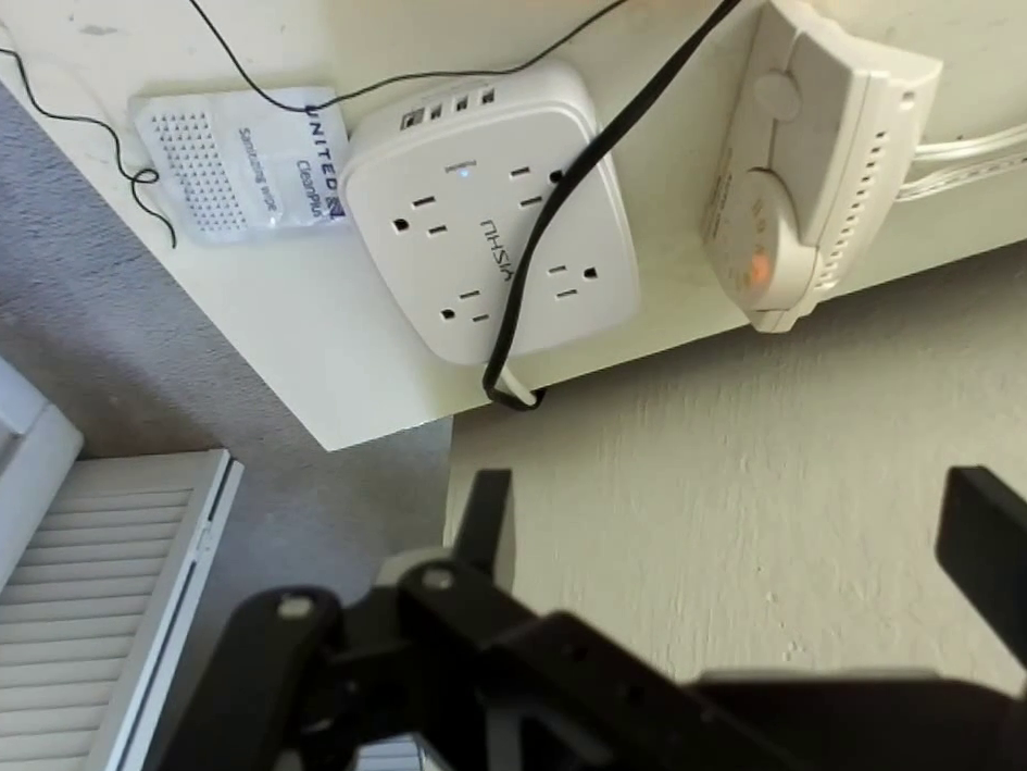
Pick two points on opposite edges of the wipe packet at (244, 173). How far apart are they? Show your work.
True size ≈ 6.3 cm
Edge pixels: (237, 91), (251, 240)
Apparent size = sqrt((251 - 237)^2 + (240 - 91)^2) = 150 px
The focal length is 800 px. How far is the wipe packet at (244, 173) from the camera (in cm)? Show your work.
Depth = focal length * true size / apparent size = 800 * 6.3 / 150 = 33.6 cm
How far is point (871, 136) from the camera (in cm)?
26.4
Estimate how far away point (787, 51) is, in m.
0.28
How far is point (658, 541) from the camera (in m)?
0.38
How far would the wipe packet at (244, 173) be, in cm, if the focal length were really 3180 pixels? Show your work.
Depth = focal length * true size / apparent size = 3180 * 6.3 / 150 = 133.6 cm
